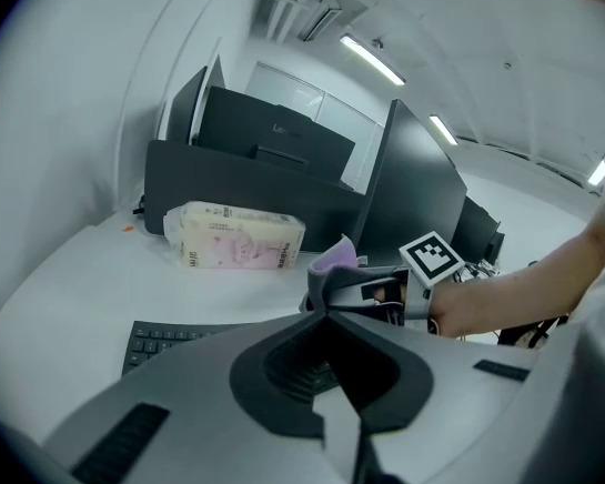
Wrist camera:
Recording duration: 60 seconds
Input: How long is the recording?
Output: 60 seconds.
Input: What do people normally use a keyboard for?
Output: Typing on a computer.
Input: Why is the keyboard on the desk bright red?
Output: It isn't red; it's black.
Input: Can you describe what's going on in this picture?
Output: This is a wide-angle view of an office with white walls, ceiling lights and several dark monitors. A soft package in pale pink and cream sits on a white desk near a keyboard. On the right, someone's arm reaches in beside a cube with a black-and-white square marker on it.
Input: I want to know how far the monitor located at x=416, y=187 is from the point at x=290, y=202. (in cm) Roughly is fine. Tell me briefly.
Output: Best guess: 33 cm.
